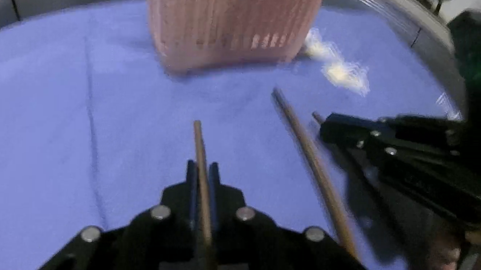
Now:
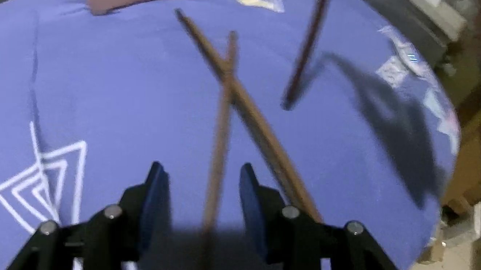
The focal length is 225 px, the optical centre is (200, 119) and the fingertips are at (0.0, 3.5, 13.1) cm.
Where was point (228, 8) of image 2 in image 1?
[320, 88]
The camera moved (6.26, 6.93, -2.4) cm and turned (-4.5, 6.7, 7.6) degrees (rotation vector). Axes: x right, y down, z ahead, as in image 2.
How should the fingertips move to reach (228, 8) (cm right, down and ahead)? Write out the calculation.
Same point in image 1: (320, 88)
Lens distortion: too large to triangulate
Depth ≈ 25.0 cm
Right of the camera ≈ 3.4 cm
Down from the camera ≈ -13.7 cm
Offset = (right, down, depth) - fingertips = (3.4, -13.7, 25.0) - (0.0, 3.5, 13.1) = (3.4, -17.2, 11.9) cm
Between the fingers? no
